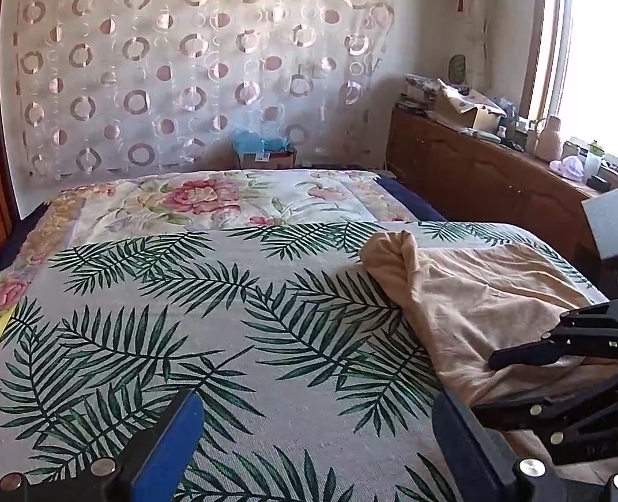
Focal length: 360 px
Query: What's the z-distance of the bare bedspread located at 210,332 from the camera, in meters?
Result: Roughly 0.245 m from the viewpoint.
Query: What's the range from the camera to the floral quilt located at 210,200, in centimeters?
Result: The depth is 110.8 cm.
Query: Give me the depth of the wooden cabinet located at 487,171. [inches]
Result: About 58.7 in.
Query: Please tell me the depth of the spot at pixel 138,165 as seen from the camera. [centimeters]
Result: The spot at pixel 138,165 sits about 182.2 cm away.
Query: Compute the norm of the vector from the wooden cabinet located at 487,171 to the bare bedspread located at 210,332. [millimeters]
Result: The distance is about 1596 mm.
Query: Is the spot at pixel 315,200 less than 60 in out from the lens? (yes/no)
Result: yes
